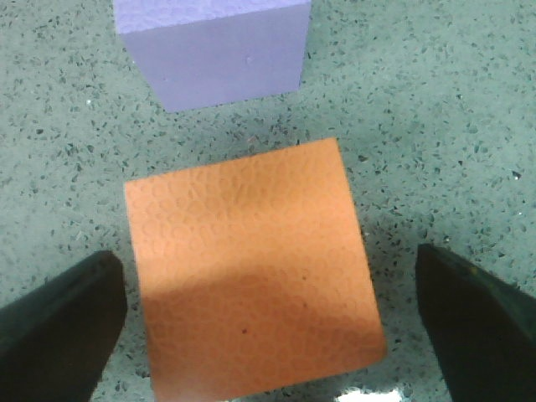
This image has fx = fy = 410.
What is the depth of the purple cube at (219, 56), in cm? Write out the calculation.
Real span ≈ 6.1 cm
Edge pixels: (131, 56), (302, 56)
Span in the image = 302 − 131 = 171 px
Depth = focal length × real span ÷ span in the image = 410 × 6.1 ÷ 171 = 14.6 cm
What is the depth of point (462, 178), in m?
0.173
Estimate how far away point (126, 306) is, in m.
0.099
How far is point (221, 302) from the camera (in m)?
0.103
